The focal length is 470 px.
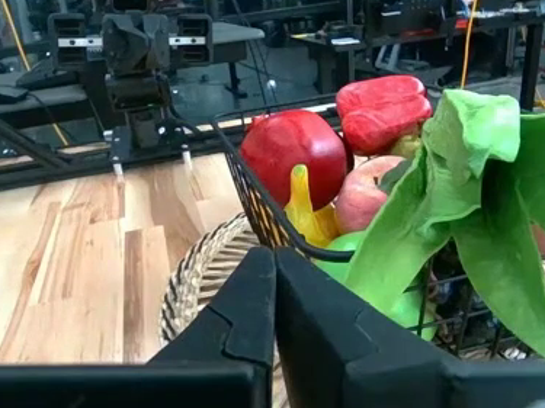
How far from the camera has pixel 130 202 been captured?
1.943 ft

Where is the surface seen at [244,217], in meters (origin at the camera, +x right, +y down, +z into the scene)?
(-0.032, 0.014, 0.524)

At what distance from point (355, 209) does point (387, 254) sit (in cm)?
11.2

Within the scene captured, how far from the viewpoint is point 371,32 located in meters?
2.247

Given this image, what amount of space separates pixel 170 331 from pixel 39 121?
2.639 ft

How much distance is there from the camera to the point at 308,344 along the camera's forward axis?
0.246 feet

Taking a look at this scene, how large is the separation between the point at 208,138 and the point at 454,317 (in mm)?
562

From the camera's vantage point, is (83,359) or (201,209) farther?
(201,209)

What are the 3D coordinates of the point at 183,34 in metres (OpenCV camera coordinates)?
(-0.111, -0.212, 0.570)

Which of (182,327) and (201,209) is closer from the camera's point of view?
(182,327)

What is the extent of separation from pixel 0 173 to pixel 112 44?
1.094 ft

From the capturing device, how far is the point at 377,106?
416mm

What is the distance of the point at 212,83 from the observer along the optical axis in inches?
139.67

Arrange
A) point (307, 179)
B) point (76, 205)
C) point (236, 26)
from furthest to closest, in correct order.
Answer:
1. point (236, 26)
2. point (76, 205)
3. point (307, 179)

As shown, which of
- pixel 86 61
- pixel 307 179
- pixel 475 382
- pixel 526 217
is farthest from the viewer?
pixel 86 61

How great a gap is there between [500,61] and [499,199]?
4159 millimetres

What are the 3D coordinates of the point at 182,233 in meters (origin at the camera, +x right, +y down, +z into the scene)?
(-0.099, 0.031, 0.509)

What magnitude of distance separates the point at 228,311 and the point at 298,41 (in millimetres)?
2772

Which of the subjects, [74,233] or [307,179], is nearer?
[307,179]

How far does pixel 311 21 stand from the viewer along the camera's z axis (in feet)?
11.751

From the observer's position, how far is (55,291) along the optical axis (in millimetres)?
425

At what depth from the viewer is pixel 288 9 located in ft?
11.590

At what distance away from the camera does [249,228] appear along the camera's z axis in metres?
0.499
